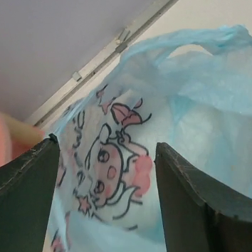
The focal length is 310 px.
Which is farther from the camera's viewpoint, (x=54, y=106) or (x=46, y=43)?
(x=54, y=106)

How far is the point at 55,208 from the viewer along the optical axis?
30.3 centimetres

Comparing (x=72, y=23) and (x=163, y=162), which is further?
(x=72, y=23)

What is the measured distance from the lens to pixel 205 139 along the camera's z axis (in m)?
0.498

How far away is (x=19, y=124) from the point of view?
1.549ft

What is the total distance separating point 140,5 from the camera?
1.894 ft

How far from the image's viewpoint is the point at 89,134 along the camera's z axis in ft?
1.404

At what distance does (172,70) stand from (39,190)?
0.967 feet

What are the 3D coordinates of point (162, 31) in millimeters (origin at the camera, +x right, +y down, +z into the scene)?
(67, -176, 565)

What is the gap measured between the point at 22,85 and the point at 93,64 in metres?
0.142

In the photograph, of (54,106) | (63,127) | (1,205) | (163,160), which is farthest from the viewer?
(54,106)

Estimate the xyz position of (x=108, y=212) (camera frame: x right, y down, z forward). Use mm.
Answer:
(-28, 138, 500)

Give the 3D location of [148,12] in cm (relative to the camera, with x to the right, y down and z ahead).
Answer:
(4.3, -22.0, 58.8)

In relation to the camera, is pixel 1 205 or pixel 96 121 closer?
pixel 1 205

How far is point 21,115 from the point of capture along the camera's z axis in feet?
1.879

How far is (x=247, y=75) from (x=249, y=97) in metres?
0.027

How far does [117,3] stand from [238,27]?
29.3 cm

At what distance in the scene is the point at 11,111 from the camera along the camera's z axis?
54.4 centimetres

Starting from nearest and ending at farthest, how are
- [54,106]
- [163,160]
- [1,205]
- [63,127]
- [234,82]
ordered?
[1,205] < [163,160] < [63,127] < [234,82] < [54,106]

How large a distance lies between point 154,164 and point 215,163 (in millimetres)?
95

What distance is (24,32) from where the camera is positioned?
1.437ft

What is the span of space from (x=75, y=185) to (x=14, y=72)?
230 millimetres

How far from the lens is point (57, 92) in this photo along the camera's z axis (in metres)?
0.588
